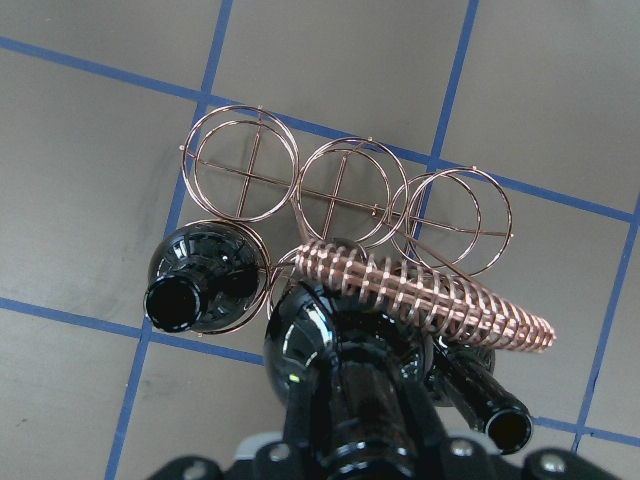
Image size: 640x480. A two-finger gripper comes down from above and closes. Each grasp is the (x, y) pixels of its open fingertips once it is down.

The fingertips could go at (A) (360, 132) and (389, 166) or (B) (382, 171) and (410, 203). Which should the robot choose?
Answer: B

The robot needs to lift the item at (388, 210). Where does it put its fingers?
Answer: [[376, 192], [401, 213]]

